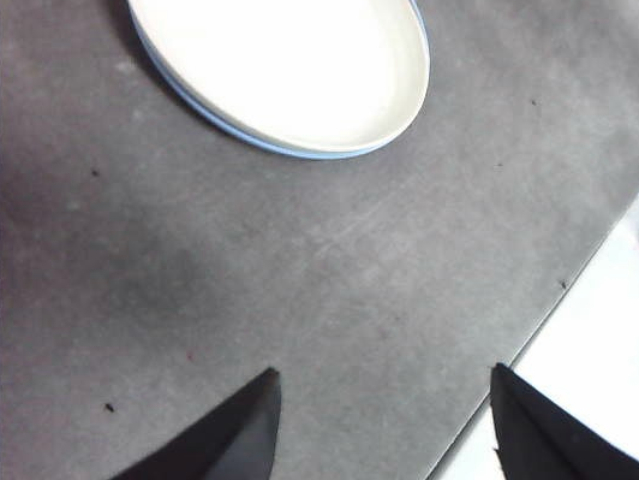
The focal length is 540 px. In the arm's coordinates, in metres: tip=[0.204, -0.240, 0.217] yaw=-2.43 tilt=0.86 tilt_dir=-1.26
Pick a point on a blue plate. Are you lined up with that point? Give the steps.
Blue plate: pixel (224, 125)
Going straight down, the gripper lands at: (237, 445)
Offset right in the picture ≈ -0.031 m
Offset up in the picture ≈ 0.176 m
Picture right, in the arm's axes = (cos(yaw), sin(yaw)) = (cos(-2.43), sin(-2.43)) = (-0.757, -0.653)
Picture up, in the arm's axes = (-sin(yaw), cos(yaw)) = (0.653, -0.757)
Move = offset right × picture right + offset up × picture up = -0.031 × (-0.757, -0.653) + 0.176 × (0.653, -0.757) = (0.138, -0.113) m
Goal = tip + move = (0.204, -0.240) + (0.138, -0.113) = (0.342, -0.353) m
Distance to move = √(0.138² + (-0.113)²) = 0.178 m
Lined up (within 0.02 m)? 0.178 ≥ 0.02, so no
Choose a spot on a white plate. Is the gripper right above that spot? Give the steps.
White plate: pixel (284, 46)
Going straight down, the gripper lands at: (237, 445)
Offset right in the picture ≈ 0.000 m
Offset up in the picture ≈ 0.253 m
Picture right, in the arm's axes = (cos(yaw), sin(yaw)) = (cos(-2.43), sin(-2.43)) = (-0.757, -0.653)
Picture up, in the arm's axes = (-sin(yaw), cos(yaw)) = (0.653, -0.757)
Move = offset right × picture right + offset up × picture up = 0.000 × (-0.757, -0.653) + 0.253 × (0.653, -0.757) = (0.165, -0.192) m
Goal = tip + move = (0.204, -0.240) + (0.165, -0.192) = (0.369, -0.432) m
Distance to move = √(0.165² + (-0.192)²) = 0.253 m
Lined up (within 0.02 m)? 0.253 ≥ 0.02, so no
